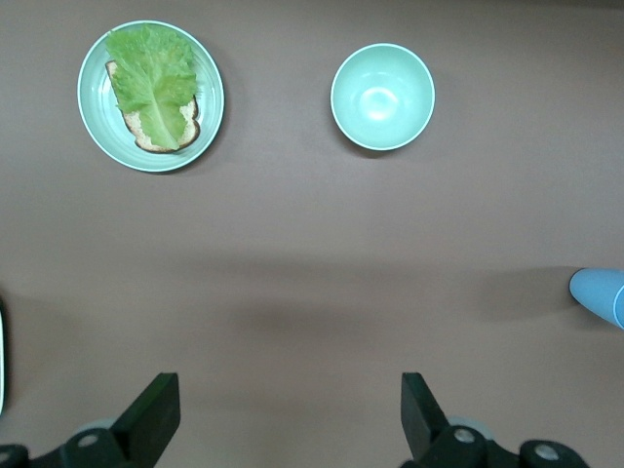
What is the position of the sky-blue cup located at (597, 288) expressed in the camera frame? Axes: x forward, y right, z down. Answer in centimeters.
(50.3, 37.9, 6.7)
